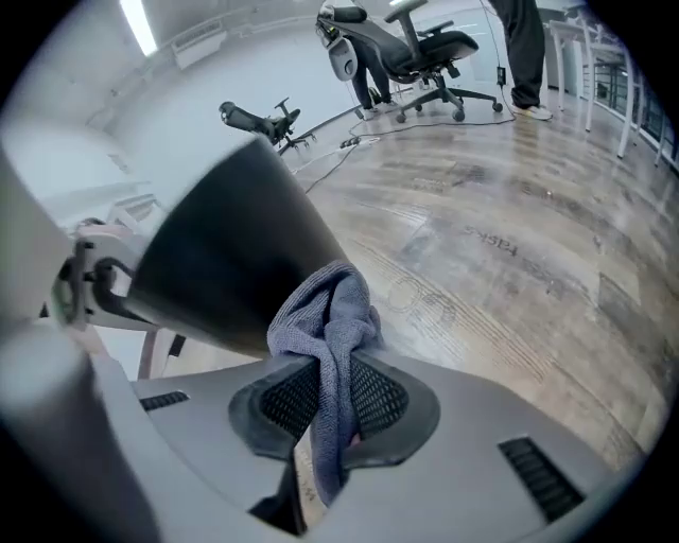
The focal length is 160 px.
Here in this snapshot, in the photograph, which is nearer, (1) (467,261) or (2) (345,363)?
(2) (345,363)

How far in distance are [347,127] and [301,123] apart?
2325 mm

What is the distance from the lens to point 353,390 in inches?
3.55

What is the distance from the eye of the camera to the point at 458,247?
0.239m

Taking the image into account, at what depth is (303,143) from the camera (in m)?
1.820

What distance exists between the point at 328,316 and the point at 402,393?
0.211 feet

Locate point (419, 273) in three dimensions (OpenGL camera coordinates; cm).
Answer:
(13.8, -0.6, -25.1)

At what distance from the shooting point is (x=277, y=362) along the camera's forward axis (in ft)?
0.271

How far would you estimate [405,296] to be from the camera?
9.50 inches

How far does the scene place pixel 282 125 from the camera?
60.63 inches

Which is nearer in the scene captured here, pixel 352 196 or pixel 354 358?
pixel 354 358

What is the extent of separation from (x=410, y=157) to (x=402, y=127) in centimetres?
51.1

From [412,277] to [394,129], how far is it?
3.322ft

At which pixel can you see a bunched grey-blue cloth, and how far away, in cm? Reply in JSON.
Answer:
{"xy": [331, 317], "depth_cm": 10.6}

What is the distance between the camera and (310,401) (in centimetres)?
8.3

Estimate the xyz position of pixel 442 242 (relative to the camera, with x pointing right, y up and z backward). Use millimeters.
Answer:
(192, 49, -259)

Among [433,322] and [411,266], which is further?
[411,266]

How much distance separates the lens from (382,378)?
0.069 metres
